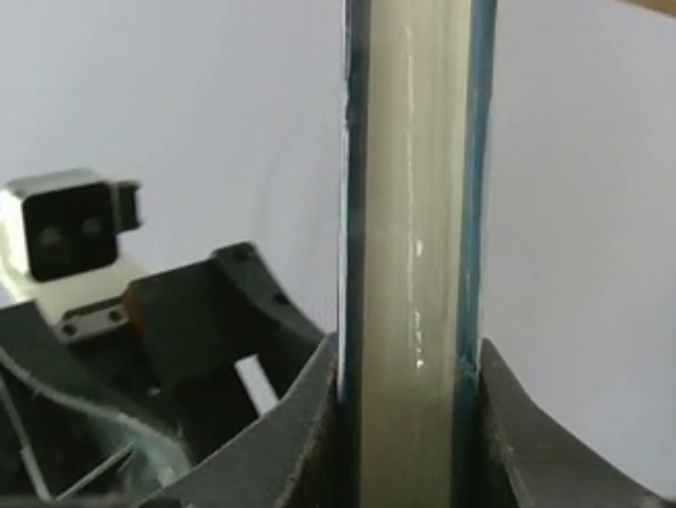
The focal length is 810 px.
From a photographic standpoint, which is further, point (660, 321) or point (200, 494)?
point (660, 321)

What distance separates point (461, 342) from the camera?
9.4 cm

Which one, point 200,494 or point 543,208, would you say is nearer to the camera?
point 200,494

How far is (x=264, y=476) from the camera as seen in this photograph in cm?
8.7

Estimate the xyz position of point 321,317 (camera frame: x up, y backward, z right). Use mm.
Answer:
(-59, -754, -14)

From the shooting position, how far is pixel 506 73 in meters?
0.70

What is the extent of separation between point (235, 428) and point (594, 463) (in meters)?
0.28

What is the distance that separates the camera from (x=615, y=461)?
32.46 inches

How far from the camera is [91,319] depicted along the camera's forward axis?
0.35 m

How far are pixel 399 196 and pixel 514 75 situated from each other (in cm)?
65.1

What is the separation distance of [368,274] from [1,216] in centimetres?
30.1

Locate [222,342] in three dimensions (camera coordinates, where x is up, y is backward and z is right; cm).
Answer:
(-3.9, -36.1, -5.0)

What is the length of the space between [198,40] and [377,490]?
2.065 ft

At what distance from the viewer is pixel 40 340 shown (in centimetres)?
31.3

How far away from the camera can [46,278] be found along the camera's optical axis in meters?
0.36

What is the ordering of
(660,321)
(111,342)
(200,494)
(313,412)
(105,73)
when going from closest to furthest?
(200,494), (313,412), (111,342), (105,73), (660,321)

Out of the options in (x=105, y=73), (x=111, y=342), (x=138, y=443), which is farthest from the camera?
(x=105, y=73)

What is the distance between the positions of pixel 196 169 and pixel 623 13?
404 millimetres

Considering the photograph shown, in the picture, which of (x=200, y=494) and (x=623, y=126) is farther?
(x=623, y=126)

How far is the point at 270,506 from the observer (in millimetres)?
77

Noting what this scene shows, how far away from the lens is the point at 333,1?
2.219 ft

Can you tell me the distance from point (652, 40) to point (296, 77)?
323 millimetres

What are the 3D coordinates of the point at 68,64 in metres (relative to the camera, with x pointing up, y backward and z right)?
(0.156, -0.680, -0.220)
